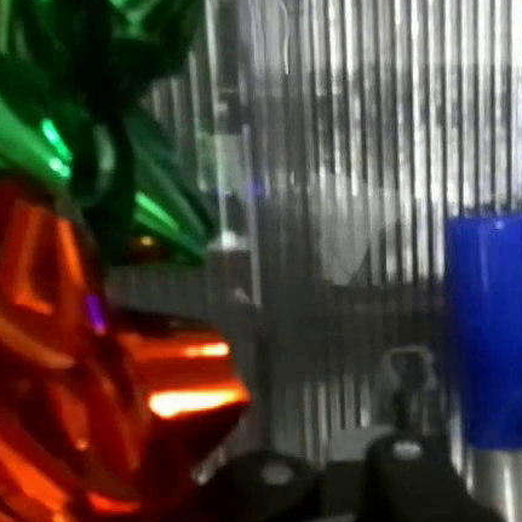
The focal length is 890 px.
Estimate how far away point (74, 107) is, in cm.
10.9
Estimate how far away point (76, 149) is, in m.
0.110
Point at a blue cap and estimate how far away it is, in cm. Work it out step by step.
Pixel: (491, 269)
Edge pixels: (485, 215), (505, 448)
Apparent size = sqrt((505 - 485)^2 + (448 - 215)^2) = 234 px
Actual size: about 4.5 cm
Depth = focal length * actual size / apparent size = 890 * 4.5 / 234 = 17.1 cm
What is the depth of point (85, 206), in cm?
11.2
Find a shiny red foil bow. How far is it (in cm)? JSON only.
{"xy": [70, 400], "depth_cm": 11.4}
